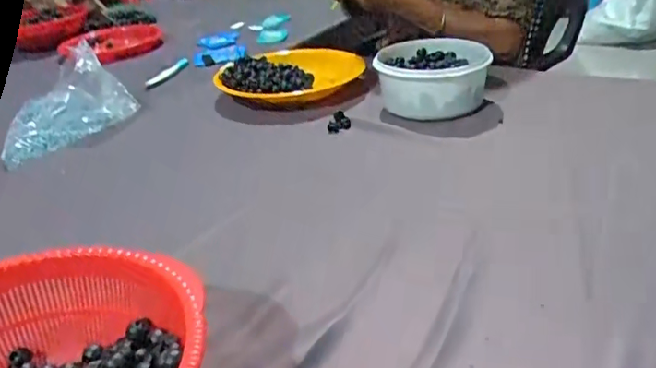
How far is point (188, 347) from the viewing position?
0.32 meters

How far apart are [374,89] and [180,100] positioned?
460 mm

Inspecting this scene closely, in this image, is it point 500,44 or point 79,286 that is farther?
point 500,44

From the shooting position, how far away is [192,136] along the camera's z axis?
3.909 feet

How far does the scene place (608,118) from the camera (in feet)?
2.53

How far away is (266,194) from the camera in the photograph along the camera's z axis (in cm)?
127.4

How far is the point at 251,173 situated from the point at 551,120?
67.0 cm

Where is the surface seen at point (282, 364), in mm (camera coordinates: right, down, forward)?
(-32, 129, 401)

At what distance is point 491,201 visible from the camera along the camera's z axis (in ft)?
3.02

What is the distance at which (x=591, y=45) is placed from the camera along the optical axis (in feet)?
8.37

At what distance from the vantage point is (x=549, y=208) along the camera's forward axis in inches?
34.82

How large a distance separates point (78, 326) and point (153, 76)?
77.7 centimetres

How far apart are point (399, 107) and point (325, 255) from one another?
0.63m

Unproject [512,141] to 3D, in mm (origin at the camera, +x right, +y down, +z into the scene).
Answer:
(265, -61, 793)

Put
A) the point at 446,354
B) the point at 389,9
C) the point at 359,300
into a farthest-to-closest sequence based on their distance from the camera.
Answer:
1. the point at 389,9
2. the point at 359,300
3. the point at 446,354

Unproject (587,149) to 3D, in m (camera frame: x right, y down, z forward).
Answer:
(0.378, -0.050, 0.806)

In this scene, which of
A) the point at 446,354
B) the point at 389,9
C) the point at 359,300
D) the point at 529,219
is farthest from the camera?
the point at 389,9

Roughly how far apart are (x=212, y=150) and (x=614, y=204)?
2.602ft

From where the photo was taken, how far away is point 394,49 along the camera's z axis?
88.6 centimetres

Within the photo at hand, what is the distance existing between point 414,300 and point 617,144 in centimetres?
50.1

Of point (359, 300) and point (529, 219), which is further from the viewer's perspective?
point (529, 219)

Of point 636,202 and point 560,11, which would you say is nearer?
point 636,202

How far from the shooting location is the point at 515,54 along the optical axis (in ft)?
3.58
